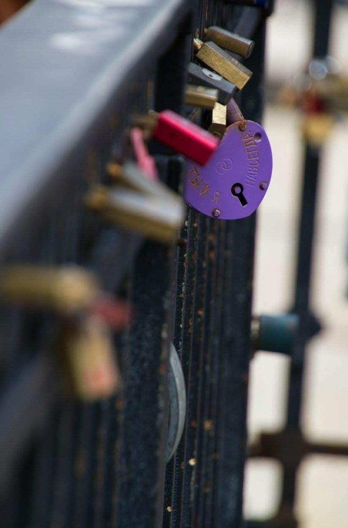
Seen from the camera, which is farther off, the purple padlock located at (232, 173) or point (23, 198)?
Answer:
purple padlock located at (232, 173)
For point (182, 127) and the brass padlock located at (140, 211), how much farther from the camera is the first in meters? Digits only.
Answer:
0.122
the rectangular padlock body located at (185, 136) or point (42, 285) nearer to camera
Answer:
point (42, 285)
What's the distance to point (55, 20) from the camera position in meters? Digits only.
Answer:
0.817
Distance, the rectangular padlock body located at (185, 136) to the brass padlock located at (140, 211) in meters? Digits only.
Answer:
0.138
